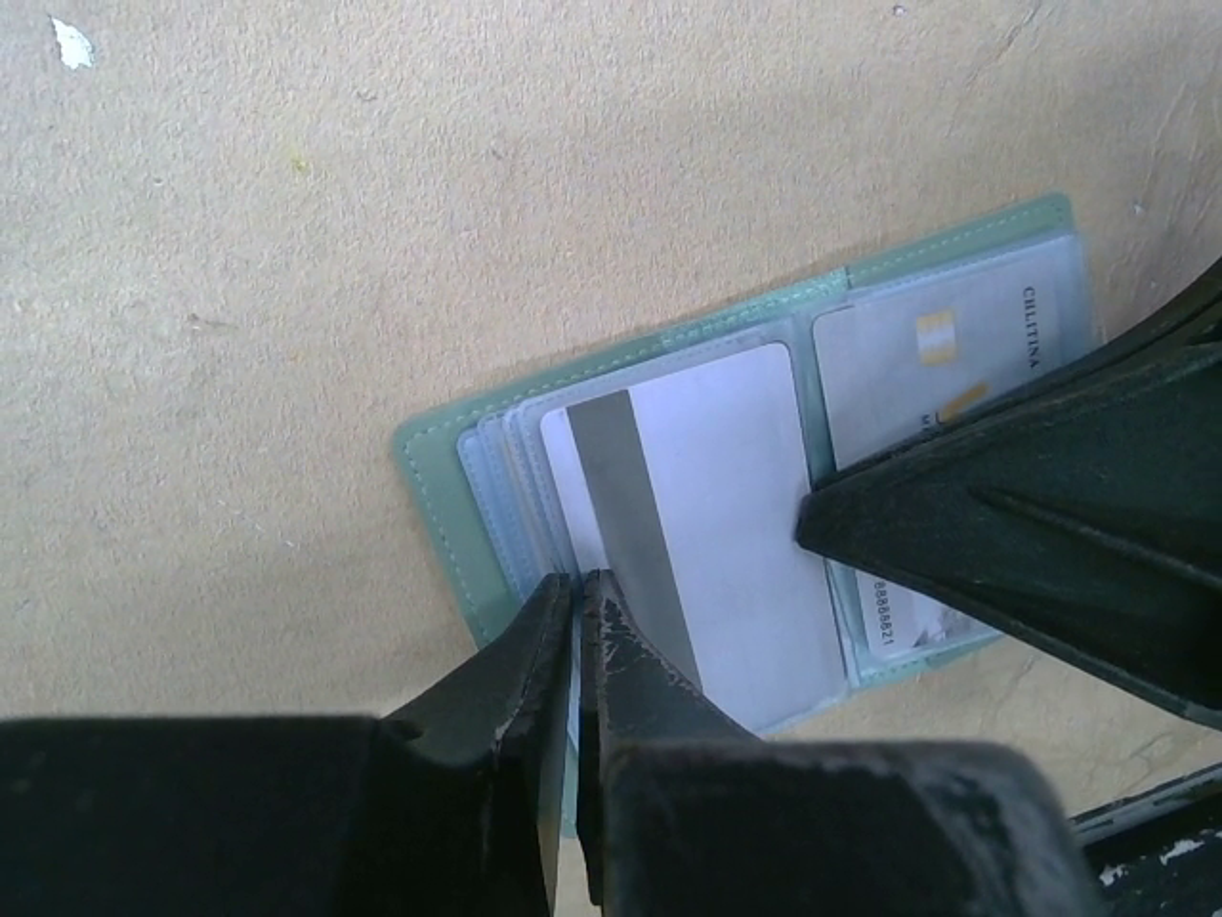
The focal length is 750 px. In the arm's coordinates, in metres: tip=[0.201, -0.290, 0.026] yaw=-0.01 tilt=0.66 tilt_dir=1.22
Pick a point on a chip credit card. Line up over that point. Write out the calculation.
Chip credit card: at (938, 381)
Spot straight below the gripper: (564, 564)
Error right in the picture ~ 0.085 m
Error up in the picture ~ 0.039 m
Picture right, in the arm's axes = (cos(yaw), sin(yaw)) = (cos(-0.01), sin(-0.01)) = (1.000, -0.010)
Picture up, in the arm's axes = (-sin(yaw), cos(yaw)) = (0.010, 1.000)
Move = error right * picture right + error up * picture up = 0.085 * (1.000, -0.010) + 0.039 * (0.010, 1.000) = (0.085, 0.038) m
Target = tip + move = (0.201, -0.290) + (0.085, 0.038) = (0.286, -0.252) m
Length of the move = sqrt(0.085**2 + 0.038**2) = 0.093 m
Already lined up (within 0.02 m)? 0.093 >= 0.02, so no
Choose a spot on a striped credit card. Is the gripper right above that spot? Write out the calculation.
Striped credit card: at (724, 497)
Spot straight below the gripper: (564, 564)
Error right in the picture ~ 0.032 m
Error up in the picture ~ 0.015 m
Picture right, in the arm's axes = (cos(yaw), sin(yaw)) = (cos(-0.01), sin(-0.01)) = (1.000, -0.010)
Picture up, in the arm's axes = (-sin(yaw), cos(yaw)) = (0.010, 1.000)
Move = error right * picture right + error up * picture up = 0.032 * (1.000, -0.010) + 0.015 * (0.010, 1.000) = (0.032, 0.015) m
Target = tip + move = (0.201, -0.290) + (0.032, 0.015) = (0.233, -0.275) m
Length of the move = sqrt(0.032**2 + 0.015**2) = 0.035 m
Lined up (within 0.02 m)? 0.035 >= 0.02, so no
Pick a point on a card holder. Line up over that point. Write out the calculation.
Card holder: at (430, 493)
Spot straight below the gripper: (564, 564)
Error right in the picture ~ -0.028 m
Error up in the picture ~ 0.018 m
Picture right, in the arm's axes = (cos(yaw), sin(yaw)) = (cos(-0.01), sin(-0.01)) = (1.000, -0.010)
Picture up, in the arm's axes = (-sin(yaw), cos(yaw)) = (0.010, 1.000)
Move = error right * picture right + error up * picture up = -0.028 * (1.000, -0.010) + 0.018 * (0.010, 1.000) = (-0.028, 0.018) m
Target = tip + move = (0.201, -0.290) + (-0.028, 0.018) = (0.173, -0.272) m
Length of the move = sqrt((-0.028)**2 + 0.018**2) = 0.033 m
Already lined up (within 0.02 m)? 0.033 >= 0.02, so no
